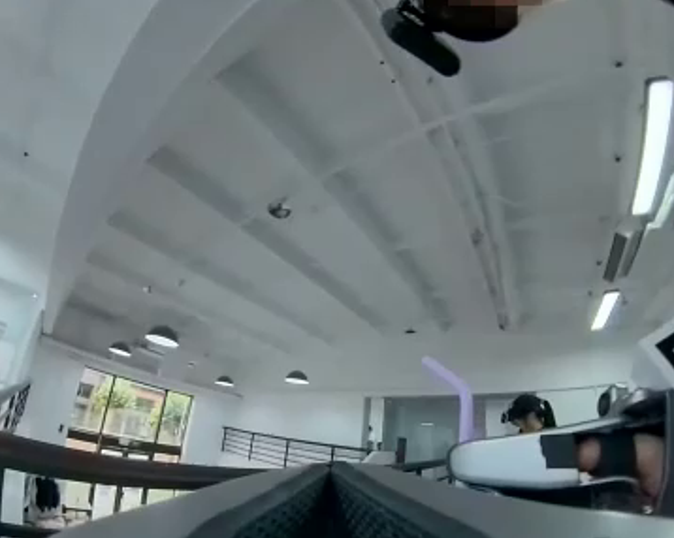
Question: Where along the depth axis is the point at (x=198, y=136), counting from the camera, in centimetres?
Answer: 232.8 centimetres.

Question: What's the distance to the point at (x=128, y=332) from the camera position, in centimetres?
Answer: 497.6 centimetres.

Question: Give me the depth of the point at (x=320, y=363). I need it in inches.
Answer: 227.1 inches or so.

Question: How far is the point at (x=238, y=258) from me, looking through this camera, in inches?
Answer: The camera is 151.1 inches from the point at (x=238, y=258).

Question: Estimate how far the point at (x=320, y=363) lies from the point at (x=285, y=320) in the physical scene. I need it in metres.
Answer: Looks like 1.421 metres.

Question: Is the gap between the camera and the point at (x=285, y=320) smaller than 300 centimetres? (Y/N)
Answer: N

